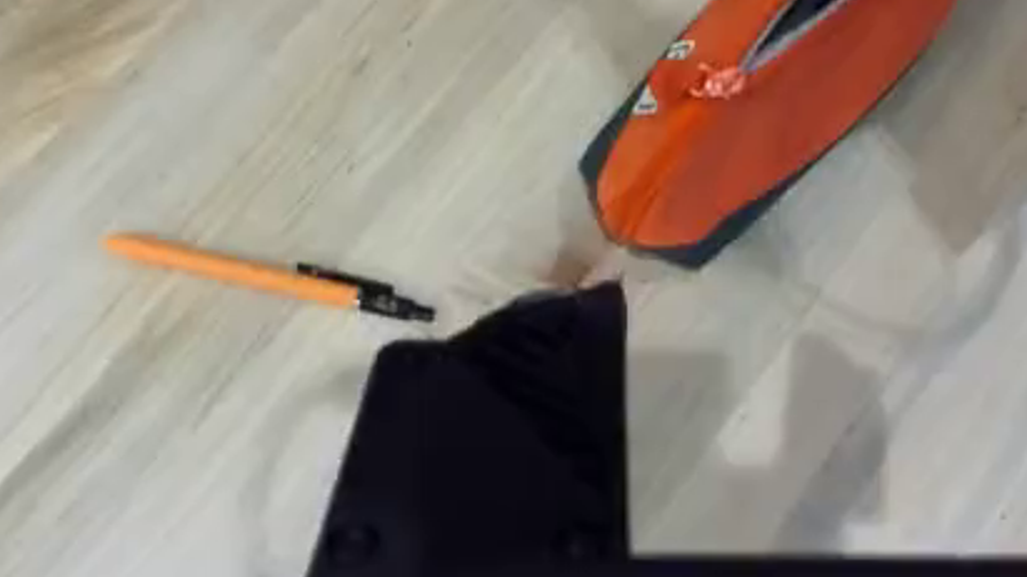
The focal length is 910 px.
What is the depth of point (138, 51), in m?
0.42
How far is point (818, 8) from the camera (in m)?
0.35
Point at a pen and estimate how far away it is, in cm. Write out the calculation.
Pixel: (313, 283)
Edge pixels: (106, 240), (432, 308)
Span in the image = √((432 − 106)² + (308 − 240)²) = 333 px
True span ≈ 14.4 cm
Distance = focal length × true span / span in the image = 910 × 14.4 / 333 = 39.4 cm
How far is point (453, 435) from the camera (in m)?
0.12
